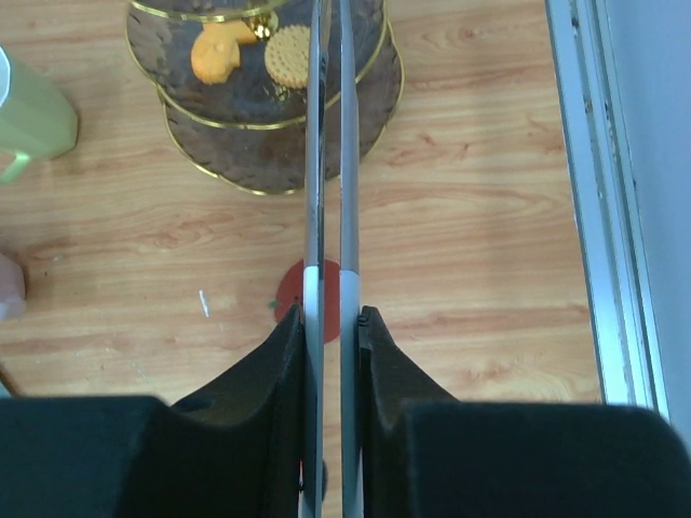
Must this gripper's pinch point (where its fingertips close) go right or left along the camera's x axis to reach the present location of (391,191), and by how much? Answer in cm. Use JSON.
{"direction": "right", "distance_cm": 4.9}

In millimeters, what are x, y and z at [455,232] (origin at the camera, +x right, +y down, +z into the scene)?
(109, -26, 459)

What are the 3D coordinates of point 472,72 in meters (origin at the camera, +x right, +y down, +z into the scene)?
(0.132, -0.193, 0.475)

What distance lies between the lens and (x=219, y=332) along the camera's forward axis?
456mm

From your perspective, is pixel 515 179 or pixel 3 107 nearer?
pixel 3 107

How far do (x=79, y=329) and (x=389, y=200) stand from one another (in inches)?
13.05

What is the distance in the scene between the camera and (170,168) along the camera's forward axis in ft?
1.56

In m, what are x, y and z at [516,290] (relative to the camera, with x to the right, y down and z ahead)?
(0.168, 0.031, 0.451)

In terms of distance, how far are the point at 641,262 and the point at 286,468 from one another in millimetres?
501

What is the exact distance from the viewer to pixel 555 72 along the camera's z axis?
19.22 inches

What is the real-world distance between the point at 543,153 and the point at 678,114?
11.8 centimetres

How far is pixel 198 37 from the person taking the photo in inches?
13.80

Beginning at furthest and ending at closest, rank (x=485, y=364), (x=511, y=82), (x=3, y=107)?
(x=511, y=82)
(x=485, y=364)
(x=3, y=107)

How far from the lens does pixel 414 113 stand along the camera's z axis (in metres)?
0.47

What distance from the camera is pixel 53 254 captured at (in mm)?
469

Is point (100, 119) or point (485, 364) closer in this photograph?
point (485, 364)

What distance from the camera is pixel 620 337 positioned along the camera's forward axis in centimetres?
45.9

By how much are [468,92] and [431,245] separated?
6.47 inches

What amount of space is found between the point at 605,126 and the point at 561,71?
0.07 m

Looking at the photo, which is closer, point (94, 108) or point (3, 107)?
point (3, 107)

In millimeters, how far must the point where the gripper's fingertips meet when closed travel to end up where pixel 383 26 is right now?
261

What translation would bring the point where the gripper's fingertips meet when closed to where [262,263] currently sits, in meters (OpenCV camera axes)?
(-0.079, -0.014, 0.312)

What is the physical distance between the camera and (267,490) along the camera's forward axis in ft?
0.22

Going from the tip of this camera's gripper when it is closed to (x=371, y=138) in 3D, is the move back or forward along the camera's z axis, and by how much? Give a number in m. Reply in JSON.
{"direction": "forward", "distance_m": 0.294}

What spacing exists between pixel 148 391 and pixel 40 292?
148 mm

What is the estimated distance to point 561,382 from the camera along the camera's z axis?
44.0cm

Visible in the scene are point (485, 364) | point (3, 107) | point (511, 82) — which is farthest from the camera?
point (511, 82)
